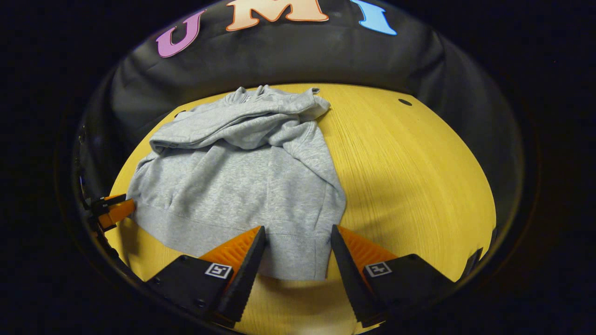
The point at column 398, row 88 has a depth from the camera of 411 millimeters.
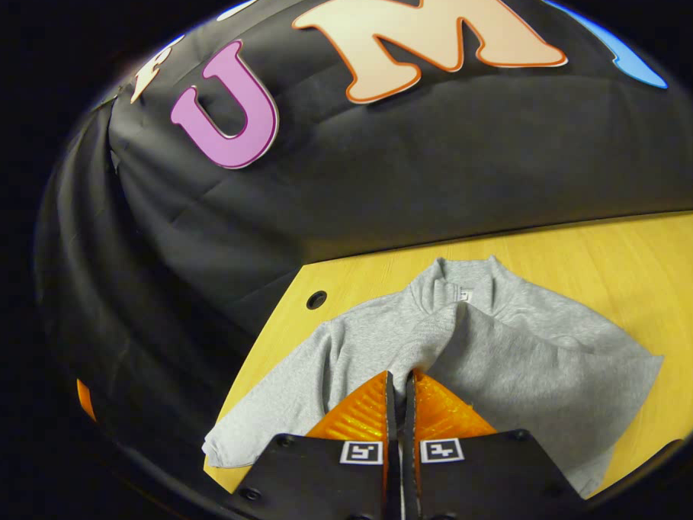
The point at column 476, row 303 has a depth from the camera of 278 millimeters.
